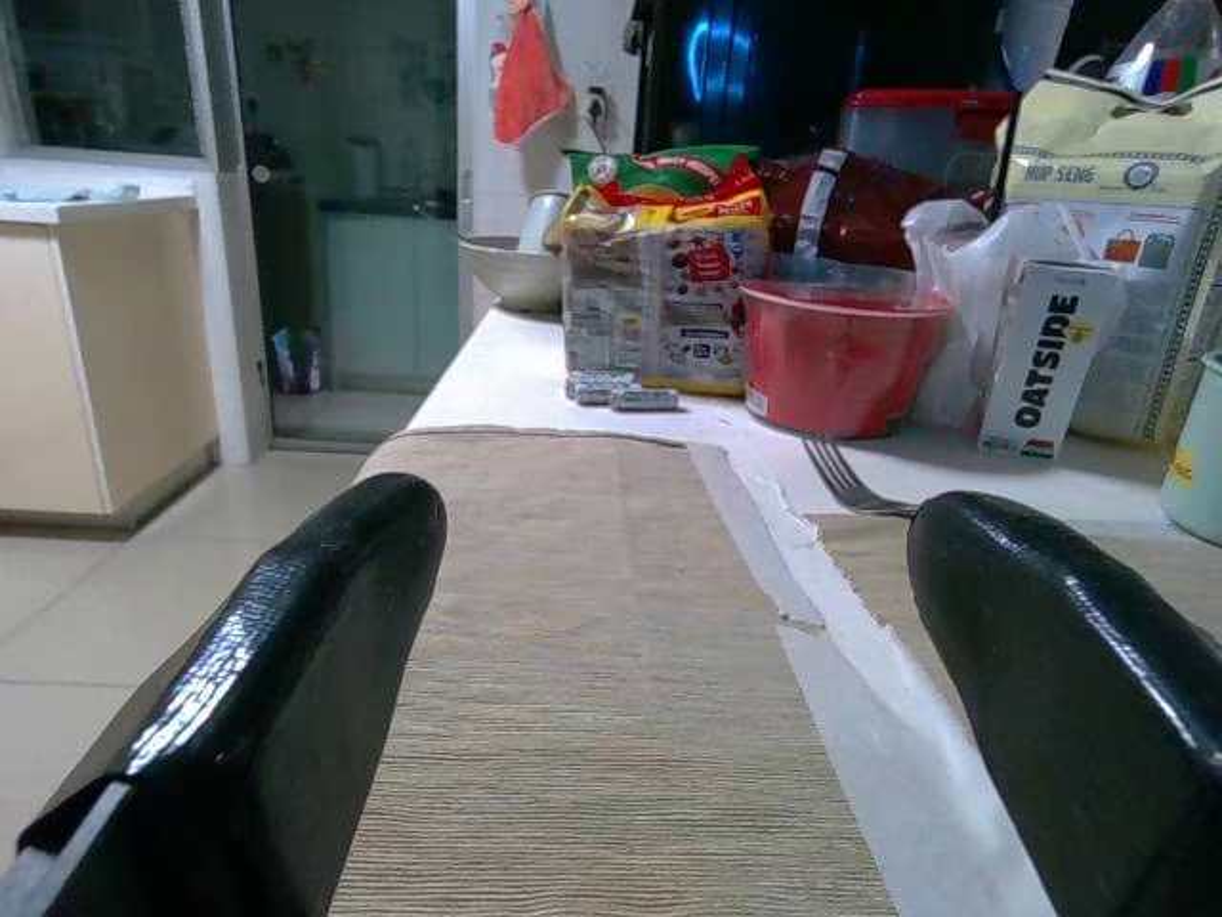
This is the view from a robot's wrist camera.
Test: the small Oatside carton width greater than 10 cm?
no

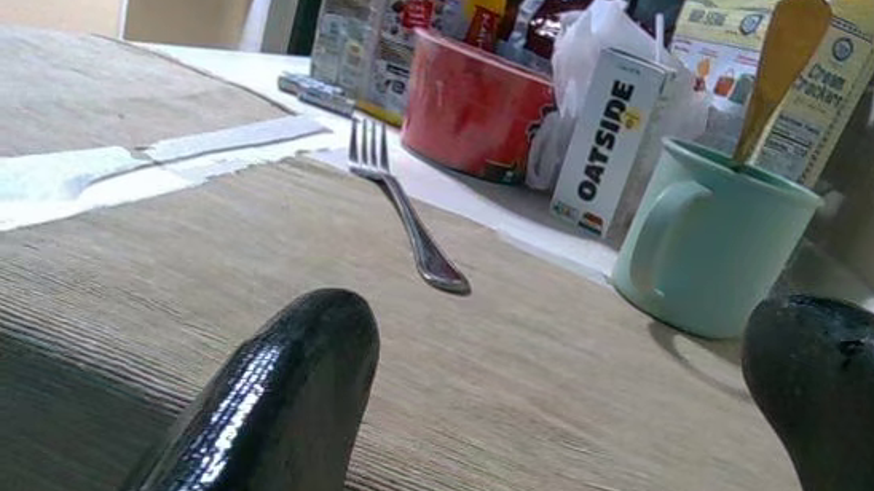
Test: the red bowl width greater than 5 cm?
yes

